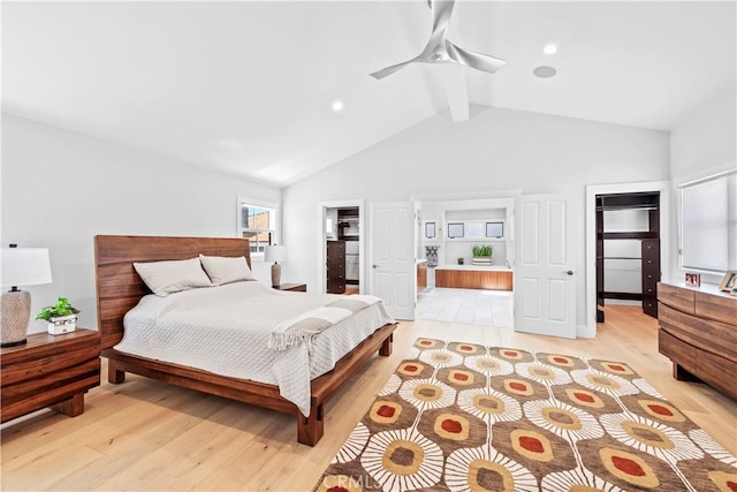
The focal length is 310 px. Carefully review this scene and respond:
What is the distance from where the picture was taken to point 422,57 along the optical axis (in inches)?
95.7

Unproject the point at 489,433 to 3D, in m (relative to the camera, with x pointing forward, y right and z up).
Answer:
(2.01, 0.79, -1.22)

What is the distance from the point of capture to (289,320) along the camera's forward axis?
7.32 ft

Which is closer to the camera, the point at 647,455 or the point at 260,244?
the point at 647,455

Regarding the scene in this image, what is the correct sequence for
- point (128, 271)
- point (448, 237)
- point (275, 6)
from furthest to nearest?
point (448, 237)
point (128, 271)
point (275, 6)

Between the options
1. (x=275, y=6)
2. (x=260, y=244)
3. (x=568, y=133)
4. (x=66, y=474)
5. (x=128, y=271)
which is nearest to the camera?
(x=66, y=474)

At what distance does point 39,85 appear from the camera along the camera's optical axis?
238 centimetres

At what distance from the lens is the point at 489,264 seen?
8805 millimetres

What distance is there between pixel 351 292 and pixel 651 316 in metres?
5.75

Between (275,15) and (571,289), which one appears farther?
(571,289)

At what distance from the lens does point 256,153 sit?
14.4 ft

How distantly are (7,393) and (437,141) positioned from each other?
5.20m

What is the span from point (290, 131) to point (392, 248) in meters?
2.35

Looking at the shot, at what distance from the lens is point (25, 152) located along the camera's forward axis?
2.67 meters

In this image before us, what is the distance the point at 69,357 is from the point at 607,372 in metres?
4.48

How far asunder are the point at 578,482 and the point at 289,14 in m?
3.56

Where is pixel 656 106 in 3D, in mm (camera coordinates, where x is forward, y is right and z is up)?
(3395, 3163, 1528)

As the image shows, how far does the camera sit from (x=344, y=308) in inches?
107

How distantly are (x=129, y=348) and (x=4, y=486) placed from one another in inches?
46.1

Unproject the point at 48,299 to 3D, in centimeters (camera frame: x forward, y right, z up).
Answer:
(281, -290, -48)

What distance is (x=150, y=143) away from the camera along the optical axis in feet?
11.4

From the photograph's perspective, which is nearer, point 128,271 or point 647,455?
point 647,455

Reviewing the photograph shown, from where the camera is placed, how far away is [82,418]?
221cm
